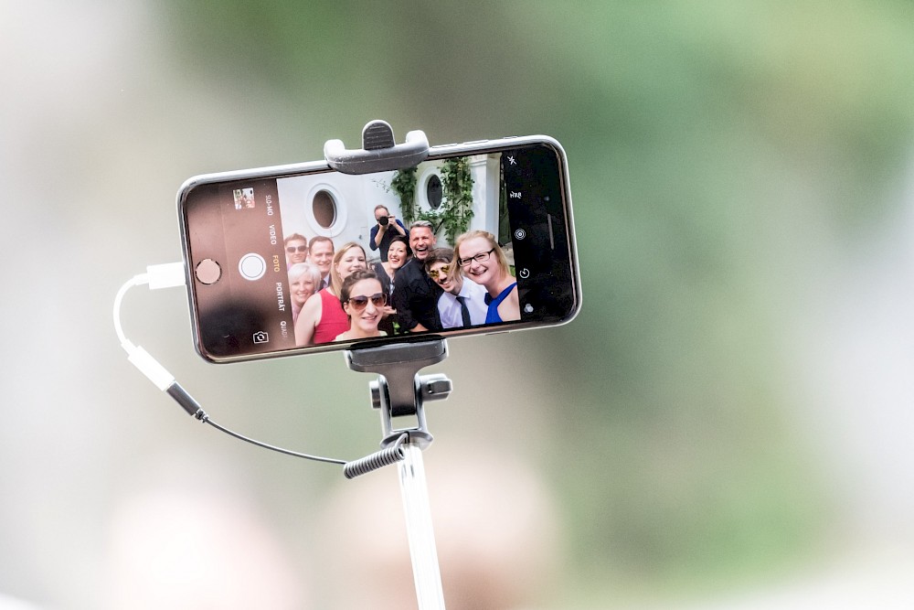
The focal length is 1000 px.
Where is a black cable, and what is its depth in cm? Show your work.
Location: (265, 445)
Edge pixels: (194, 416), (345, 464)
Apparent span = sqrt((345 - 194)**2 + (464 - 416)**2) = 158 px
Physical span ~ 6.7 cm
Distance = focal length * physical span / apparent span = 1000 * 6.7 / 158 = 42.4 cm
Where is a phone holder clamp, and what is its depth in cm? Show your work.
Location: (403, 385)
Edge pixels: (395, 345), (419, 447)
Apparent span = sqrt((419 - 395)**2 + (447 - 345)**2) = 105 px
Physical span ~ 4.2 cm
Distance = focal length * physical span / apparent span = 1000 * 4.2 / 105 = 40.0 cm
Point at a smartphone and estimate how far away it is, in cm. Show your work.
Location: (380, 251)
Edge pixels: (188, 273), (572, 230)
Apparent span = sqrt((572 - 188)**2 + (273 - 230)**2) = 386 px
Physical span ~ 15.4 cm
Distance = focal length * physical span / apparent span = 1000 * 15.4 / 386 = 39.9 cm
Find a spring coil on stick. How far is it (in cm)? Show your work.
Location: (377, 459)
Edge pixels: (343, 475), (409, 437)
Apparent span = sqrt((409 - 343)**2 + (475 - 437)**2) = 76 px
Physical span ~ 3.0 cm
Distance = focal length * physical span / apparent span = 1000 * 3.0 / 76 = 39.5 cm
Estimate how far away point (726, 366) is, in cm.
53.0
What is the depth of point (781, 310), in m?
0.535
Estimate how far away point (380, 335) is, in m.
0.402
